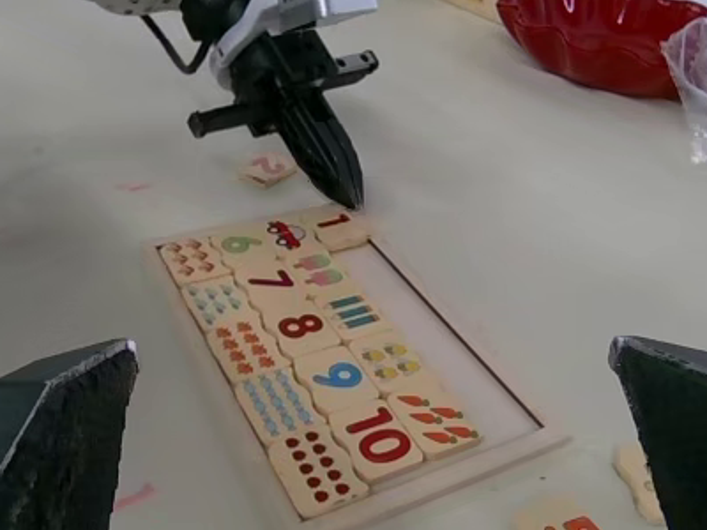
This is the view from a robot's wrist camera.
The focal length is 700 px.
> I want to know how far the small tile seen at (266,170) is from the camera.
It's about 44.3 centimetres away.
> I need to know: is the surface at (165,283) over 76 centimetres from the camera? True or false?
False
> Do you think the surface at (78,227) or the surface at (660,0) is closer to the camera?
The nearer one is the surface at (78,227).
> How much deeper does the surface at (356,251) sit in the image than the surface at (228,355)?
Depth difference is 7.8 centimetres.
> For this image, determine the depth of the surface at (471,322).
Approximately 34.1 centimetres.
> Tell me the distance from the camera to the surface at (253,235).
Close to 38.0 centimetres.
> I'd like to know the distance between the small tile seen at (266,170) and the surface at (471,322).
About 17.6 centimetres apart.
